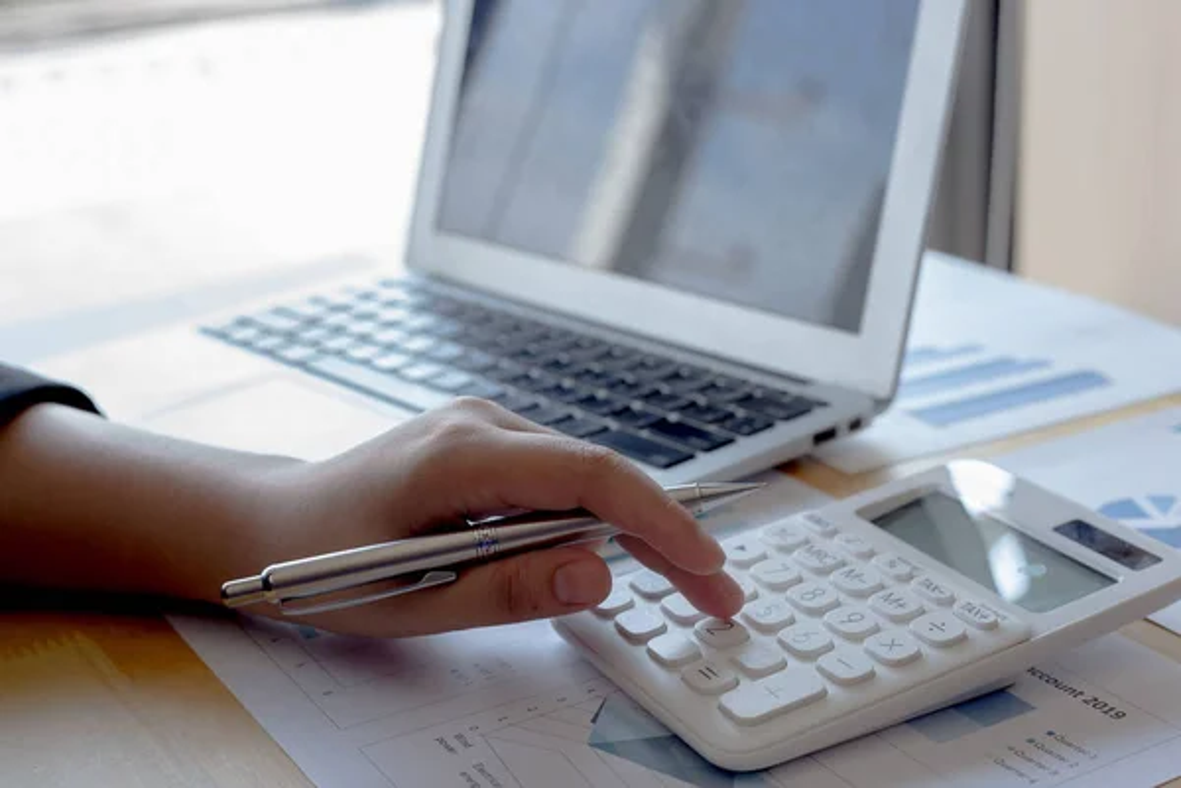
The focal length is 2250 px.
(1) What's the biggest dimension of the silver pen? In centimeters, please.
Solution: 13.8 centimetres
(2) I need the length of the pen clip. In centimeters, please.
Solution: 4.6 centimetres
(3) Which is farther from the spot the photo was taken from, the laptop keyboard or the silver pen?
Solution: the laptop keyboard
